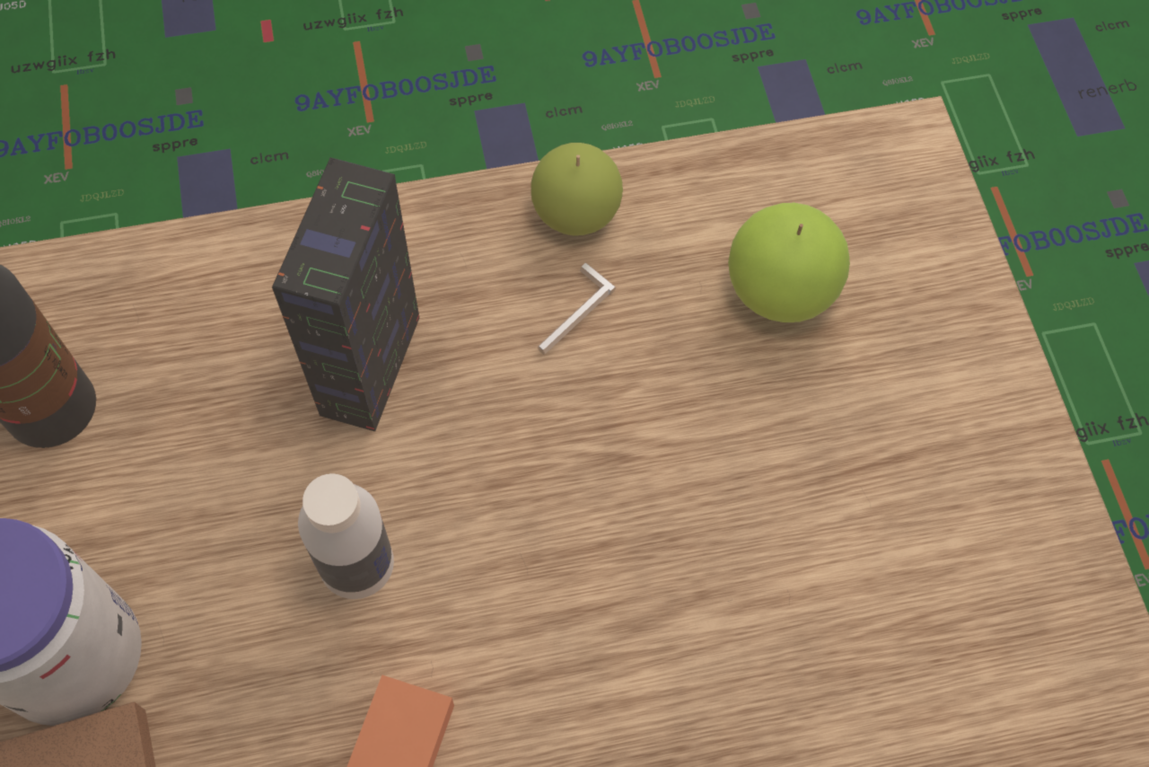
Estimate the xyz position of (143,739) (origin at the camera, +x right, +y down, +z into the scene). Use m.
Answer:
(-0.248, 0.205, 0.760)

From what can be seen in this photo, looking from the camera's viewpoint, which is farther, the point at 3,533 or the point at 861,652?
the point at 861,652

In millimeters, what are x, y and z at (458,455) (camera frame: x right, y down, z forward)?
(-76, 47, 861)

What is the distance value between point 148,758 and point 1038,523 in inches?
22.27

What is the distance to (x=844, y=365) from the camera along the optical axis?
2.940 ft

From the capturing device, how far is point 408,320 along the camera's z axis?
87.4cm

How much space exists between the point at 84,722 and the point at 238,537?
14.1 cm

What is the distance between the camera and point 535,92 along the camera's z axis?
176.7cm

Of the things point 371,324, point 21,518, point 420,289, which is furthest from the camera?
point 420,289

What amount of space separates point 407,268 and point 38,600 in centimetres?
29.5

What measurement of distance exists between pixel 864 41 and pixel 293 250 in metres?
1.29

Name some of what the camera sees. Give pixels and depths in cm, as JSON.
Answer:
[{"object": "hex key", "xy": [582, 310], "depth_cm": 90.2}]

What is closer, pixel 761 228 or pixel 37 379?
pixel 37 379

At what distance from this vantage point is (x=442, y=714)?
0.77 metres

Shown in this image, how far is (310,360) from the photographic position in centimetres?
79.0

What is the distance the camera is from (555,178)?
88.9cm

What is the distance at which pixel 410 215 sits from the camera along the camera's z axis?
0.94m

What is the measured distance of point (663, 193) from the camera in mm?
952
